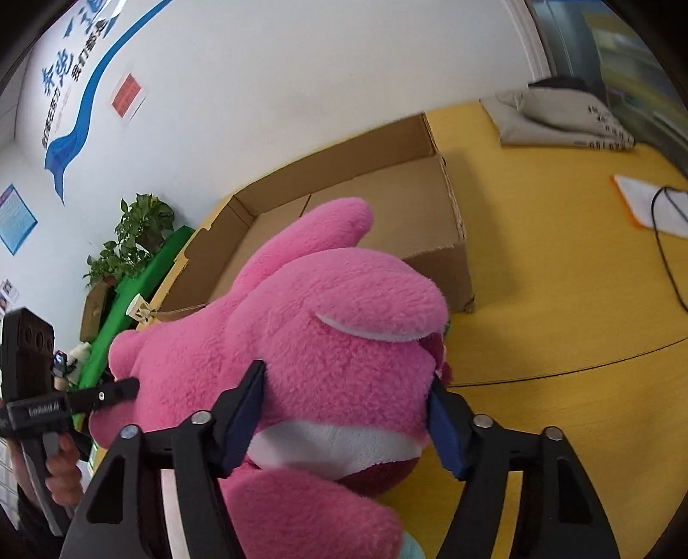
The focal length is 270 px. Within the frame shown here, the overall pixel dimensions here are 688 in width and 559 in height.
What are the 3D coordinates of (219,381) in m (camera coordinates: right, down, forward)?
(-0.067, 0.054, 0.124)

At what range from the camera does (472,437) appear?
6.5 centimetres

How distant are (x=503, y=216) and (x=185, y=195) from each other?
1.266 m

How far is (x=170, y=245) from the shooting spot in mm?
1129

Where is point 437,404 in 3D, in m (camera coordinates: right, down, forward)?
(0.035, 0.046, 0.086)

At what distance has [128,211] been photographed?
102.8cm

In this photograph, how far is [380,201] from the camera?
381 millimetres

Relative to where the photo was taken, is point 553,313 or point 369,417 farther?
point 553,313

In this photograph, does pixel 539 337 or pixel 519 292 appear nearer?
pixel 539 337

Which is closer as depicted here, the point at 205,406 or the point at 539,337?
the point at 205,406

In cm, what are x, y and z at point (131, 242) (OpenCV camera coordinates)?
(-102.5, -19.5, 97.0)

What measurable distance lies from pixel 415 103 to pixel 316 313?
2.621ft

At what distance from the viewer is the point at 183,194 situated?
3.452 ft

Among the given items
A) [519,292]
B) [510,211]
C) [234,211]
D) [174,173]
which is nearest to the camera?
[519,292]

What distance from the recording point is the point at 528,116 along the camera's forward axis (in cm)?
32.7

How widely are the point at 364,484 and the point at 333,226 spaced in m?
0.157

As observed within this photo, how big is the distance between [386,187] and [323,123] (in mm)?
520

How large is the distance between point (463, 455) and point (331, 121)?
886 millimetres

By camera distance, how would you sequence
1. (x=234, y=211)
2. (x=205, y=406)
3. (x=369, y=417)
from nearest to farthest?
(x=369, y=417), (x=205, y=406), (x=234, y=211)

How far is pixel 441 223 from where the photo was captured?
0.297 meters

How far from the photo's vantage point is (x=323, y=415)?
0.091 m

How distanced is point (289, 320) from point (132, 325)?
120.8 cm

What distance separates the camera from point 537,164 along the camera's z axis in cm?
29.1
